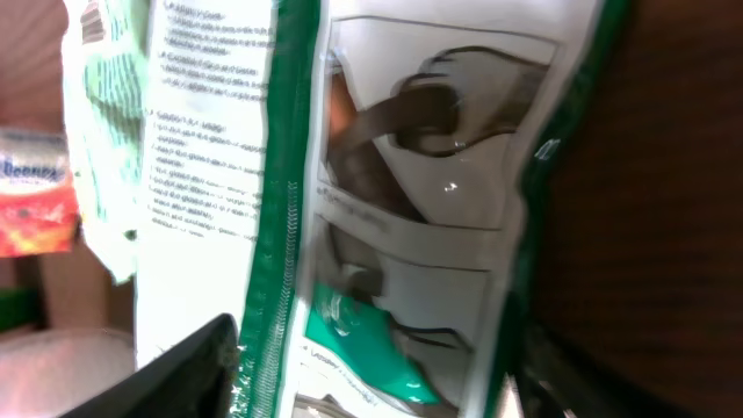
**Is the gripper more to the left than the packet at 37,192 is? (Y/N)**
N

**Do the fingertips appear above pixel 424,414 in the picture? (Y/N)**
Y.

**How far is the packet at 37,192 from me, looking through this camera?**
The depth of the packet at 37,192 is 20.1cm.

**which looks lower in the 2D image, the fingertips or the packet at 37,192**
In the 2D image, the fingertips appear lower than the packet at 37,192.

